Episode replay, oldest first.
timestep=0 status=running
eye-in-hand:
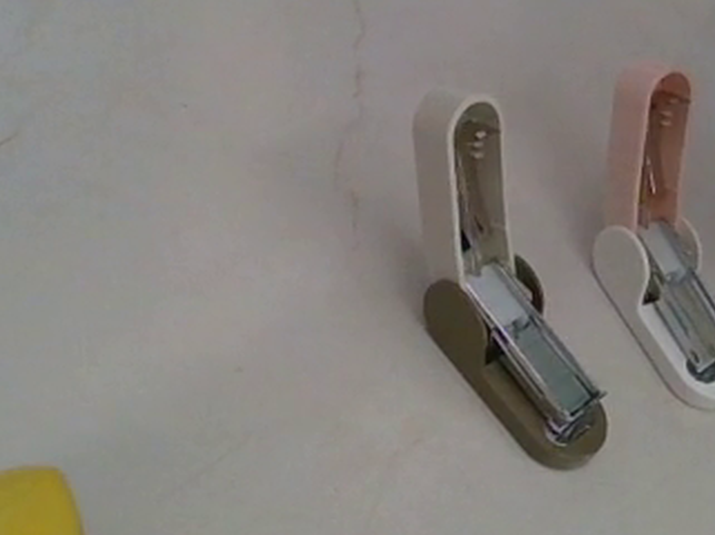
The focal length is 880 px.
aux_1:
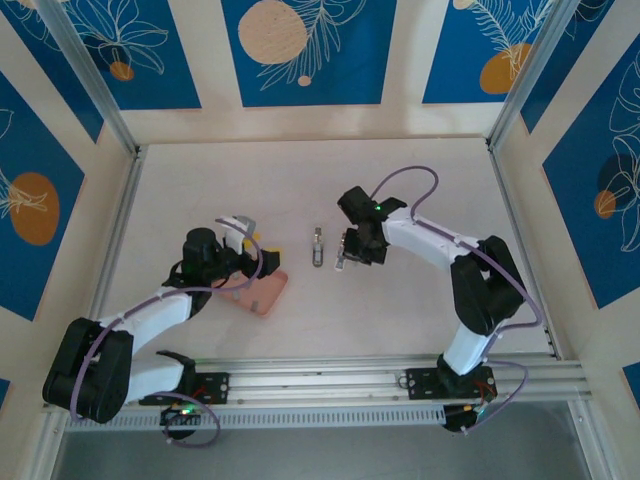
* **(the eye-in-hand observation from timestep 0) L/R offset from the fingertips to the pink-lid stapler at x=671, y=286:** 7 cm right.
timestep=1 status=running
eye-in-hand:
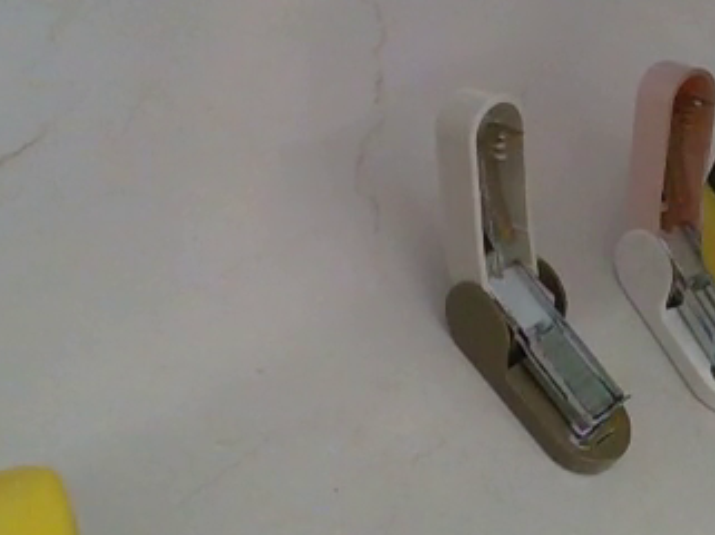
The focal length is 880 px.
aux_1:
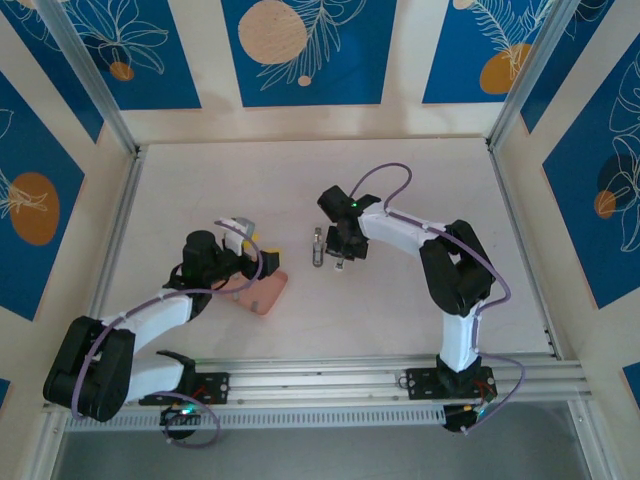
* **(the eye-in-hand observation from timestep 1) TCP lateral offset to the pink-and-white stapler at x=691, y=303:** 7 cm right.
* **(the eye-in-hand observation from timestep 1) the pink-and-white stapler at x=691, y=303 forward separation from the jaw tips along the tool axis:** 17 cm.
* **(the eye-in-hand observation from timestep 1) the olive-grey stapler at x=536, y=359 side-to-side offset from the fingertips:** 2 cm right.
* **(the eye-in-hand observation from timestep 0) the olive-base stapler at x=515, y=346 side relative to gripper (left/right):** Right.
